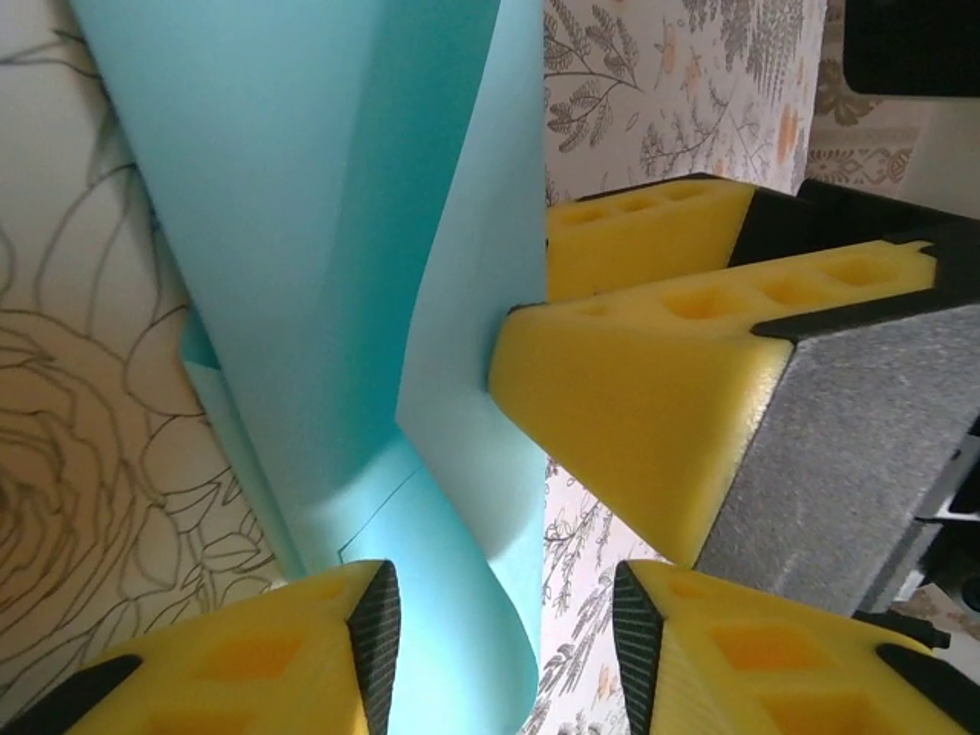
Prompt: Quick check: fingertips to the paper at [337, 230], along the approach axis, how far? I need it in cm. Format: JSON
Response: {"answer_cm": 1.8}

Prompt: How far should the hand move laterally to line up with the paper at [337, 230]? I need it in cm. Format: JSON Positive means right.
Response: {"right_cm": -2.5}

